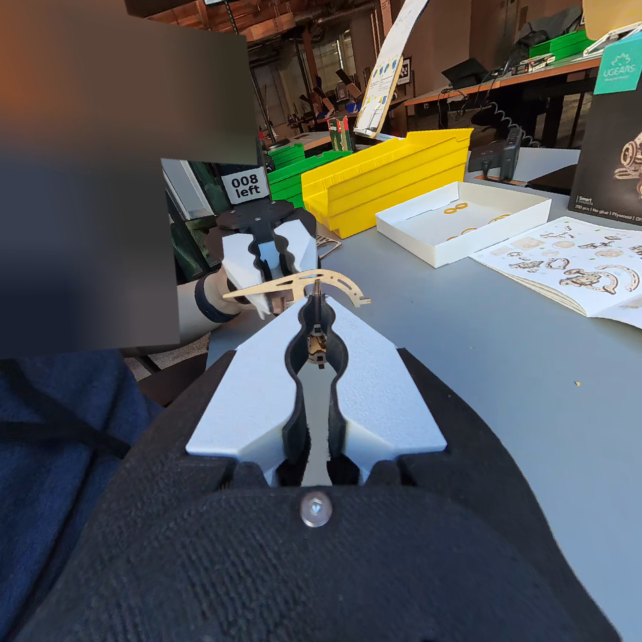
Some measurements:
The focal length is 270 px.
Euclidean distance the surface at [306, 196] to the surface at [457, 288]: 46 cm
farther from lens, the surface at [388, 61] or the surface at [577, 556]: the surface at [388, 61]
estimated depth of the surface at [306, 196]: 64 cm
